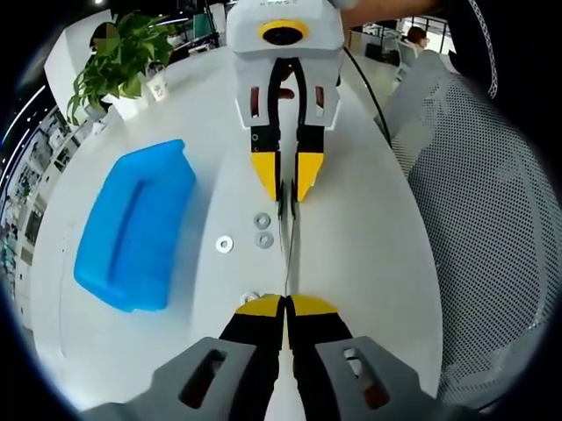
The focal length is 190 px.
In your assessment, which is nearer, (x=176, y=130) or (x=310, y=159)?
(x=310, y=159)

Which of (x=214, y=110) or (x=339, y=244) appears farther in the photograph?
(x=214, y=110)

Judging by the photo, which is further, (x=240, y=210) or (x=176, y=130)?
(x=176, y=130)

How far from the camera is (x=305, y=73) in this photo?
0.371ft

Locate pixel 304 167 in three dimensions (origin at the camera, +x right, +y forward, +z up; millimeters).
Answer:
(16, 146, 36)

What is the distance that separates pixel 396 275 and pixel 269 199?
13.7 cm

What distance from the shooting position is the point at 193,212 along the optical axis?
176mm

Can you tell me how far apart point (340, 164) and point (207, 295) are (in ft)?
0.610

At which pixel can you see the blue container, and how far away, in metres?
[133,228], 0.167 metres

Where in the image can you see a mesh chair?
(492,220)

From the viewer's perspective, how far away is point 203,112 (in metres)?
0.290

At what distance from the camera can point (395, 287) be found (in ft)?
0.412

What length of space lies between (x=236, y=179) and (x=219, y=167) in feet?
0.111

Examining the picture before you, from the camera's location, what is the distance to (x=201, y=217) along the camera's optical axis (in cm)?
17.2

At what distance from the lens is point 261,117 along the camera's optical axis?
13.3cm

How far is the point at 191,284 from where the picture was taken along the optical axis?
5.44 inches

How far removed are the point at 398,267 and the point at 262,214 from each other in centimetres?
13.1

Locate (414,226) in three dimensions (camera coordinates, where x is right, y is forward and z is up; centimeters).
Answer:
(12.9, 15.1, -1.5)

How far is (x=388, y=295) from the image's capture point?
123mm
